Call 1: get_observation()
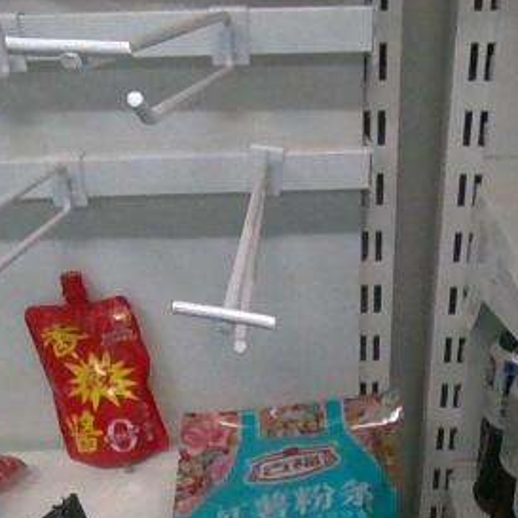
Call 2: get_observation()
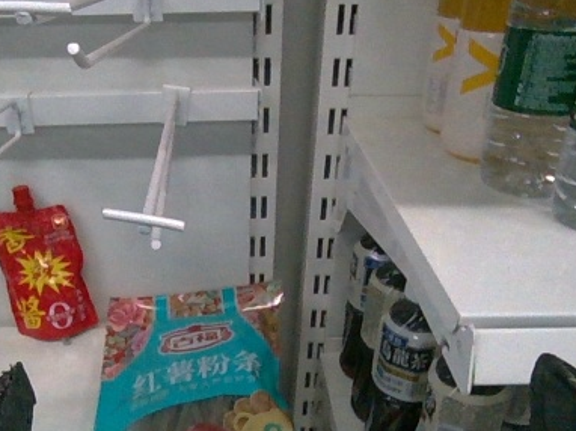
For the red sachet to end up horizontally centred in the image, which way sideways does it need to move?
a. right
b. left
a
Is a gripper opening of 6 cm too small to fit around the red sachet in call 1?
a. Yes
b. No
a
